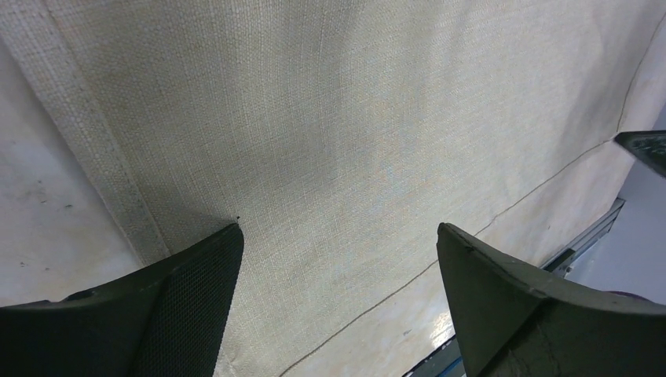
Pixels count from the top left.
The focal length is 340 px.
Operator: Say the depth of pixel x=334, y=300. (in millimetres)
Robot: 223 mm
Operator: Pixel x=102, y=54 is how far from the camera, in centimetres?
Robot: 9.8 cm
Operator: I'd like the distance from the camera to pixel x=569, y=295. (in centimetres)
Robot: 7.2 cm
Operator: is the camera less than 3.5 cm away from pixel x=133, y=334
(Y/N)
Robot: N
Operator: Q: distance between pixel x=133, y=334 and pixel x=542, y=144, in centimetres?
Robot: 34.3 cm
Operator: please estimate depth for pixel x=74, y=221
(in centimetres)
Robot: 11.2 cm
